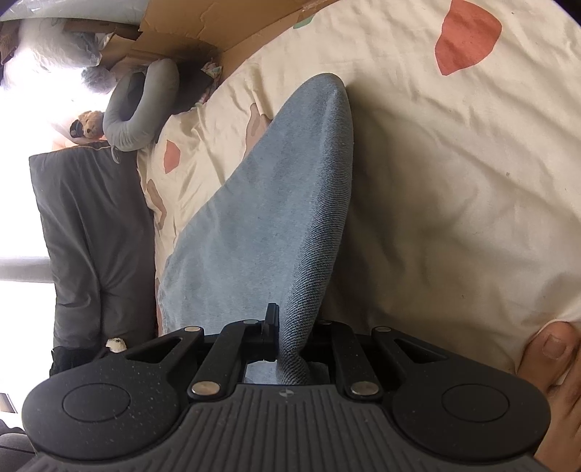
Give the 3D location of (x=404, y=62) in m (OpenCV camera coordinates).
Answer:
(0.094, -0.147, 0.161)

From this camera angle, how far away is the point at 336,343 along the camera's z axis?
0.08 metres

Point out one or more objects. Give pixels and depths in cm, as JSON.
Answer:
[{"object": "cream bedsheet", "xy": [453, 203], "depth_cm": 13.9}, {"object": "grey neck pillow", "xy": [145, 105], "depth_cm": 50.3}, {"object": "cardboard box", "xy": [217, 32], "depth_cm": 40.3}]

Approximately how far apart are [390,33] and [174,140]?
485 mm

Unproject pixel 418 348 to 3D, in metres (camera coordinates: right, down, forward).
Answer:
(0.040, 0.031, 0.070)

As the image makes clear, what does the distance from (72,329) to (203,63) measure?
0.97 m

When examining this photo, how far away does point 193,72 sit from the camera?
524 millimetres

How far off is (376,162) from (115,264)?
83.5 cm

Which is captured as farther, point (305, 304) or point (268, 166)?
point (268, 166)

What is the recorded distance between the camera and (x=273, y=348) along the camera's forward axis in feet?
0.30

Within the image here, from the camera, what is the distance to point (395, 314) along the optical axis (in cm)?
17.2

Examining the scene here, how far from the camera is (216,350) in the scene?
0.238ft

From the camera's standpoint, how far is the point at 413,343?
74 mm

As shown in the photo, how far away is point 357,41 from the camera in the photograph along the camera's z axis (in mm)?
194

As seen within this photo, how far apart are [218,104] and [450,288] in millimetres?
468

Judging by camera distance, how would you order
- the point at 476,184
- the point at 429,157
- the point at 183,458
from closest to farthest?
the point at 183,458 → the point at 476,184 → the point at 429,157

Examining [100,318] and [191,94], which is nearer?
[191,94]

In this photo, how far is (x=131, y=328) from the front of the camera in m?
0.80
